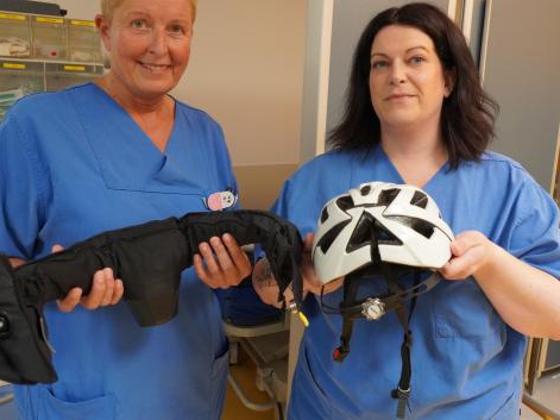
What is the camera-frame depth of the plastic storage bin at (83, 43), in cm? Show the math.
Edges: (85, 20), (85, 62)
Physical size across the line of sight ≈ 20.8 cm
Size in the image = 62 − 20 = 42 px
Focal length ≈ 450 px
Depth = focal length × physical size / size in the image = 450 × 20.8 / 42 = 222.9 cm
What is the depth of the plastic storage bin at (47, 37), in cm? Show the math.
Edges: (49, 16), (49, 59)
Physical size across the line of sight ≈ 20.7 cm
Size in the image = 59 − 16 = 43 px
Depth = focal length × physical size / size in the image = 450 × 20.7 / 43 = 216.6 cm
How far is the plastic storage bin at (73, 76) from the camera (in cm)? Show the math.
Edges: (45, 72), (102, 72)
Physical size across the line of sight ≈ 29.0 cm
Size in the image = 102 − 45 = 57 px
Depth = focal length × physical size / size in the image = 450 × 29.0 / 57 = 228.9 cm
